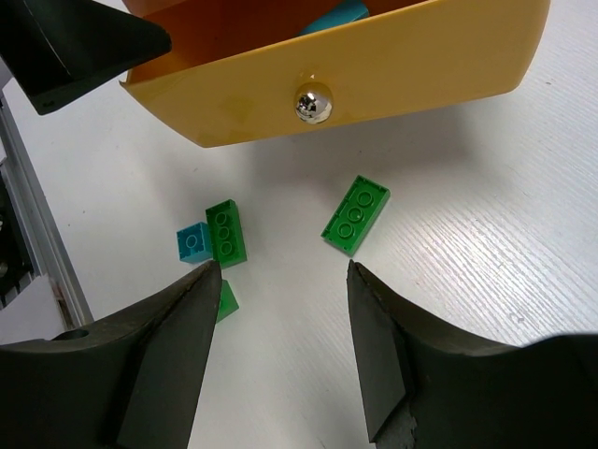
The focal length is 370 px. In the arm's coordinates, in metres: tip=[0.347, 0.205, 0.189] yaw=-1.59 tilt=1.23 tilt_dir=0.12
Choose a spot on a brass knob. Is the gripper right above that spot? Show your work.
Brass knob: at (314, 97)
Spot straight below the gripper: (369, 310)
Offset right in the picture ≈ 0.006 m (as if seen from straight overhead; perspective puts the point's pixel left of the landing spot)
Offset up in the picture ≈ 0.100 m
Picture right, in the arm's axes = (cos(yaw), sin(yaw)) = (cos(-1.59), sin(-1.59)) = (-0.019, -1.000)
Picture up, in the arm's axes = (-sin(yaw), cos(yaw)) = (1.000, -0.019)
Move = offset right × picture right + offset up × picture up = 0.006 × (-0.019, -1.000) + 0.100 × (1.000, -0.019) = (0.100, -0.008) m
New position = tip + move = (0.347, 0.205) + (0.100, -0.008) = (0.447, 0.197) m
Length of the move = √(0.100² + (-0.008)²) = 0.100 m
Lined up (within 0.02 m)? 0.100 ≥ 0.02, so no
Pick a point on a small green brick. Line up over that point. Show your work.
Small green brick: at (362, 205)
Spot straight below the gripper: (369, 310)
Offset right in the picture ≈ 0.001 m
Offset up in the picture ≈ 0.087 m
Picture right, in the arm's axes = (cos(yaw), sin(yaw)) = (cos(-1.59), sin(-1.59)) = (-0.019, -1.000)
Picture up, in the arm's axes = (-sin(yaw), cos(yaw)) = (1.000, -0.019)
Move = offset right × picture right + offset up × picture up = 0.001 × (-0.019, -1.000) + 0.087 × (1.000, -0.019) = (0.087, -0.003) m
New position = tip + move = (0.347, 0.205) + (0.087, -0.003) = (0.434, 0.202) m
Length of the move = √(0.087² + (-0.003)²) = 0.087 m
Lined up before moving (within 0.02 m)? 0.087 ≥ 0.02, so no
